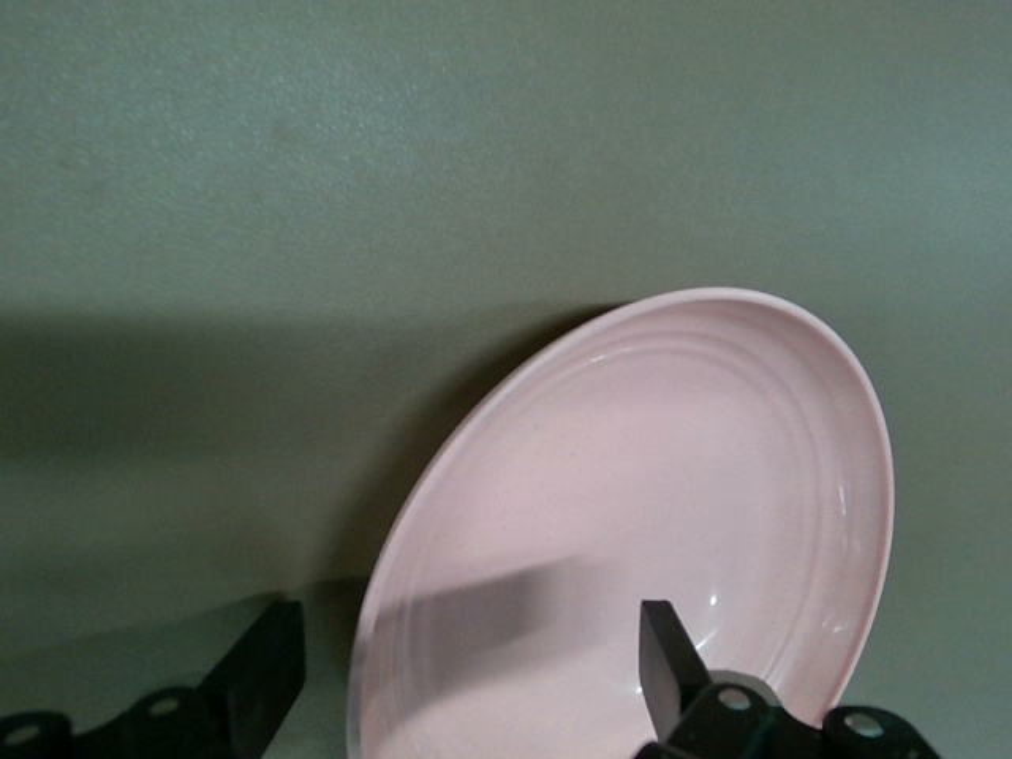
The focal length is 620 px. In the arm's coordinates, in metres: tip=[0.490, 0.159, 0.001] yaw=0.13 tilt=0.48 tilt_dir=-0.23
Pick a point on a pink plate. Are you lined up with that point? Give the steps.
Pink plate: at (687, 454)
Going straight down, the gripper lands at: (462, 604)
Offset right in the picture ≈ 0.078 m
Offset up in the picture ≈ 0.029 m
Picture right, in the arm's axes = (cos(yaw), sin(yaw)) = (cos(0.13), sin(0.13)) = (0.992, 0.130)
Picture up, in the arm's axes = (-sin(yaw), cos(yaw)) = (-0.130, 0.992)
Move = offset right · picture right + offset up · picture up = 0.078 · (0.992, 0.130) + 0.029 · (-0.130, 0.992) = (0.074, 0.039) m
Target = tip + move = (0.490, 0.159) + (0.074, 0.039) = (0.564, 0.198) m
Length of the move = √(0.074² + 0.039²) = 0.084 m
Lined up (within 0.02 m)? 0.084 ≥ 0.02, so no
